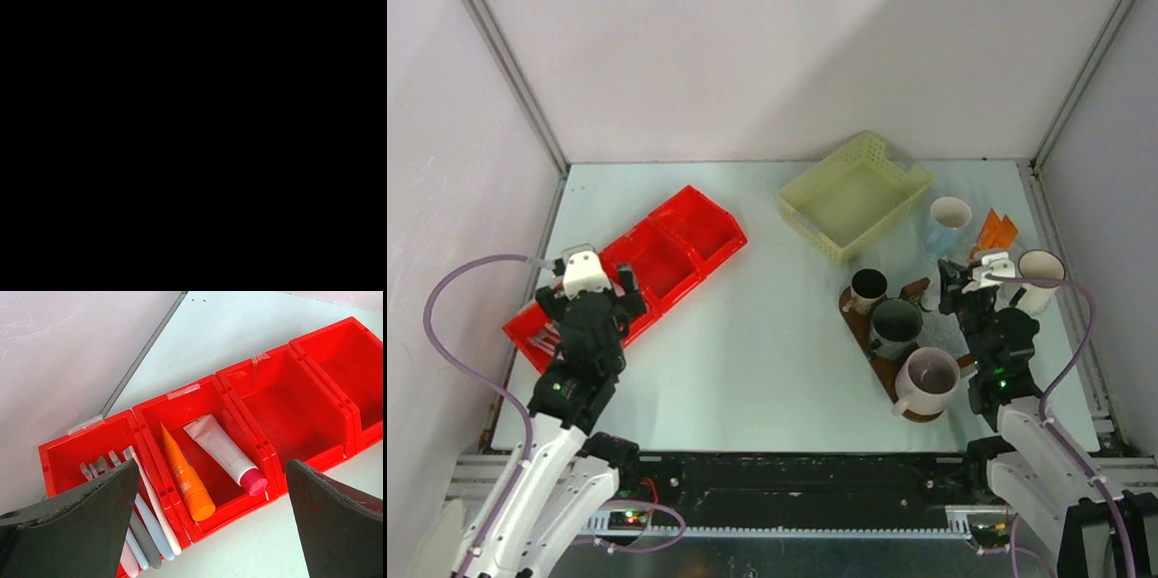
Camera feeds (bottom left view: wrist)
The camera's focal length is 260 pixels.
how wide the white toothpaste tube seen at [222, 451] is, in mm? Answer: Somewhere near 34 millimetres.
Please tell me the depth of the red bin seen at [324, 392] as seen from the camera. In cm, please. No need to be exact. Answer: Around 33 centimetres.
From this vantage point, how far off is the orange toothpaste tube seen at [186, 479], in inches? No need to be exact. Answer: Estimated at 12 inches.
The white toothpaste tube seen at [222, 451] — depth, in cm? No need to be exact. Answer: Maybe 33 centimetres.
